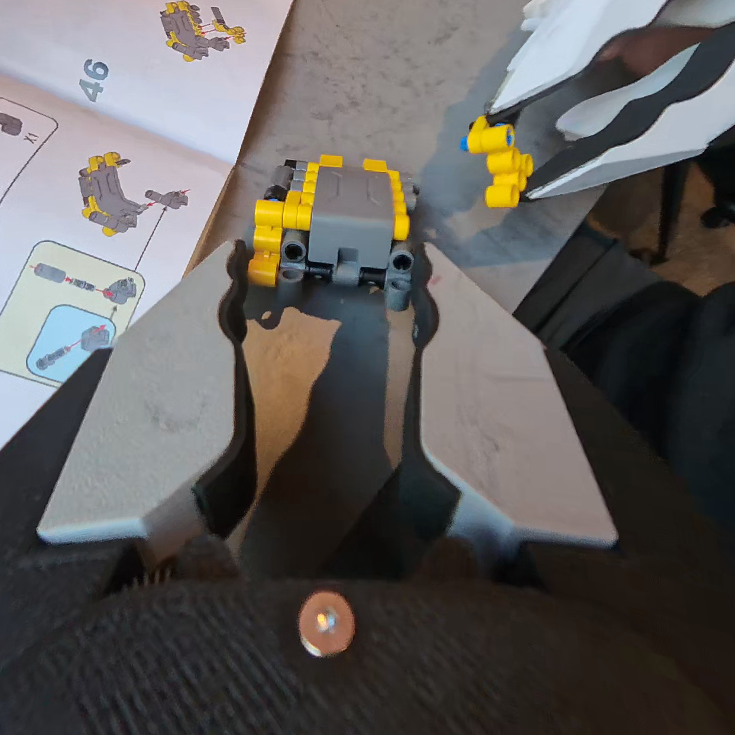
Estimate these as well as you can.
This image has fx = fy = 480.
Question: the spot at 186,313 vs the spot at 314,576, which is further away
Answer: spot at 314,576

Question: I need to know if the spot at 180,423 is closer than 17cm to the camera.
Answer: yep

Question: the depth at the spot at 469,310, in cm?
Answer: 10.4

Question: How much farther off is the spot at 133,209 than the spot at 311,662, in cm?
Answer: 7.4

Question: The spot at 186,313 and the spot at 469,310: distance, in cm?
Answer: 6.0

